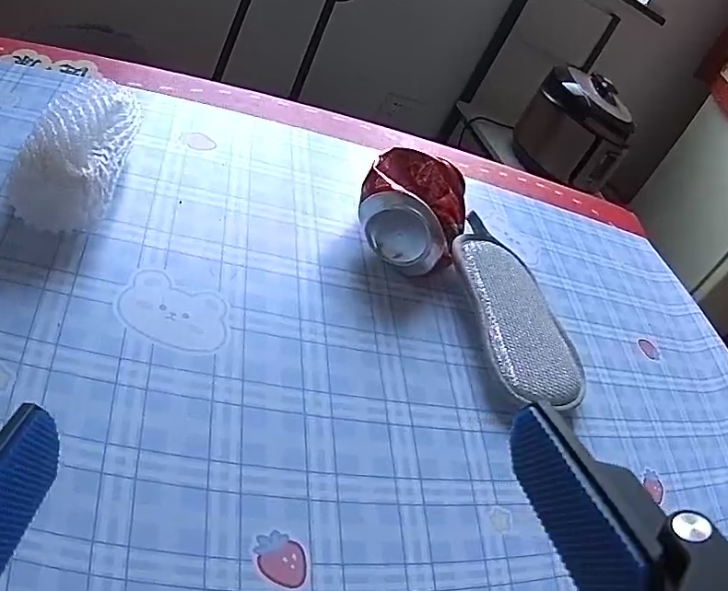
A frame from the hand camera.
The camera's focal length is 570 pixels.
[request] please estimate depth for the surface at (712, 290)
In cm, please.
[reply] about 153.3 centimeters
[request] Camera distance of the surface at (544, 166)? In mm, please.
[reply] about 1306 millimeters
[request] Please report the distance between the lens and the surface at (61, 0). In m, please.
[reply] about 0.952 meters
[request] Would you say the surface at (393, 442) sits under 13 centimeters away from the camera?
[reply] no
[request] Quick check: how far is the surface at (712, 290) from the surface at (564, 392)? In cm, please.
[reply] about 150.3 centimeters
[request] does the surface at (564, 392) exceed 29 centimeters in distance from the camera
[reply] yes
